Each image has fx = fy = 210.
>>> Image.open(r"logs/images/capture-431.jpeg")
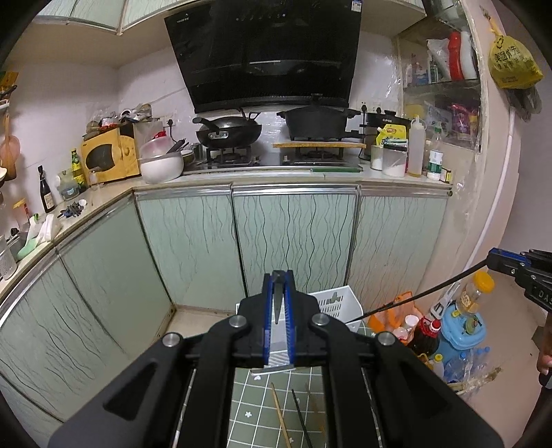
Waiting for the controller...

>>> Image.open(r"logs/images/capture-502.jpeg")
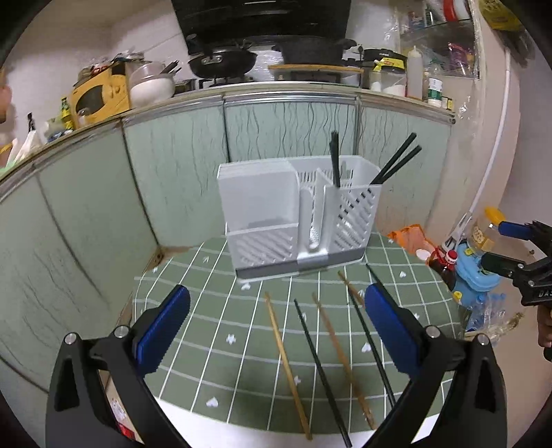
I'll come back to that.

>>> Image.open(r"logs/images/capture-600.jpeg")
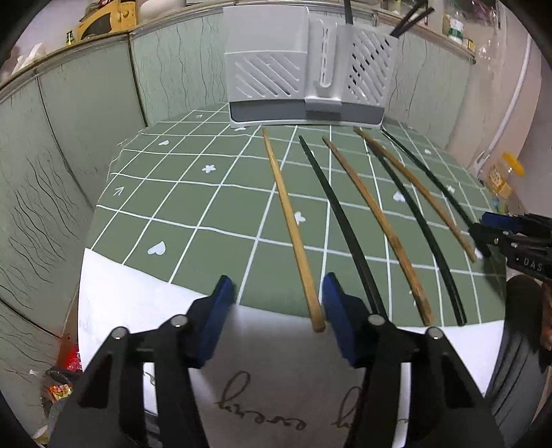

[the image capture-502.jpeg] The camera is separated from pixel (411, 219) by 0.830 meters.
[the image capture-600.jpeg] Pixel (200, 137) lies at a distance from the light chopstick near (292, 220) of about 0.188 meters.
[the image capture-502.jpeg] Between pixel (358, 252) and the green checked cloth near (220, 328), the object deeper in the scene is pixel (358, 252).
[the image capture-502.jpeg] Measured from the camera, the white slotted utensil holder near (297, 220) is 0.305 meters away.
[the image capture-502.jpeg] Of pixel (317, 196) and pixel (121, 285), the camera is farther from pixel (121, 285).
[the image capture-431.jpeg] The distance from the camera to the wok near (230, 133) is 0.814 meters.
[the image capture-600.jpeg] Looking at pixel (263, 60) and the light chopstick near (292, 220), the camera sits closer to the light chopstick near (292, 220).
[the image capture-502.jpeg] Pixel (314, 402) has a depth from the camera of 0.193 meters.
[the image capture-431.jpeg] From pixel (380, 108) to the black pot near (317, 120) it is 0.536 meters.
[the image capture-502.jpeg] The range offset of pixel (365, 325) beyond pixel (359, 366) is 0.048 meters.
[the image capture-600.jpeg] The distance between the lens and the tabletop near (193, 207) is 0.171 meters.
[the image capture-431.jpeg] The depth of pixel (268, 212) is 0.767 meters.
